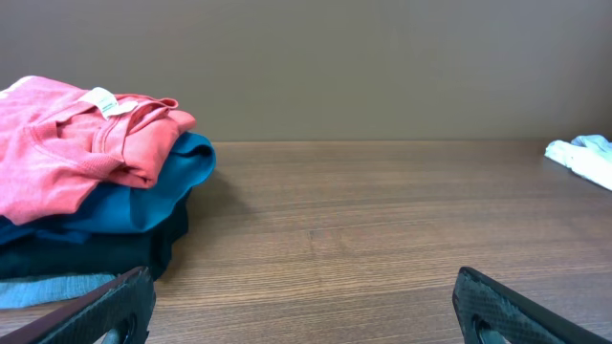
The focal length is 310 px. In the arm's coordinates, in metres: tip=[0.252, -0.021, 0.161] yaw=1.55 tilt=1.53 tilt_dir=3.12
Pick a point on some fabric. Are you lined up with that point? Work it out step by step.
Fabric: pixel (111, 253)
Where the gripper would land if it went straight down: below the picture
Offset right in the picture ≈ -0.158 m
Offset up in the picture ≈ 0.129 m
Picture right, in the arm's axes = (cos(yaw), sin(yaw)) = (cos(1.55), sin(1.55)) = (0.021, 1.000)
Picture up, in the arm's axes = (-sin(yaw), cos(yaw)) = (-1.000, 0.021)
Move = offset right × picture right + offset up × picture up = -0.158 × (0.021, 1.000) + 0.129 × (-1.000, 0.021) = (-0.132, -0.155) m
New position = tip + move = (0.252, -0.021) + (-0.132, -0.155) = (0.120, -0.176) m
Length of the move = √((-0.132)² + (-0.155)²) = 0.204 m
Lined up (within 0.02 m)? 0.204 ≥ 0.02, so no
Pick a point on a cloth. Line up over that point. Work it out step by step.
Cloth: pixel (26, 291)
Where the gripper would land if it went straight down: below the picture
Offset right in the picture ≈ -0.236 m
Offset up in the picture ≈ 0.118 m
Picture right, in the arm's axes = (cos(yaw), sin(yaw)) = (cos(1.55), sin(1.55)) = (0.021, 1.000)
Picture up, in the arm's axes = (-sin(yaw), cos(yaw)) = (-1.000, 0.021)
Move = offset right × picture right + offset up × picture up = -0.236 × (0.021, 1.000) + 0.118 × (-1.000, 0.021) = (-0.123, -0.234) m
New position = tip + move = (0.252, -0.021) + (-0.123, -0.234) = (0.129, -0.255) m
Length of the move = √((-0.123)² + (-0.234)²) = 0.264 m
Lined up to begin with (within 0.02 m)? 0.264 ≥ 0.02, so no
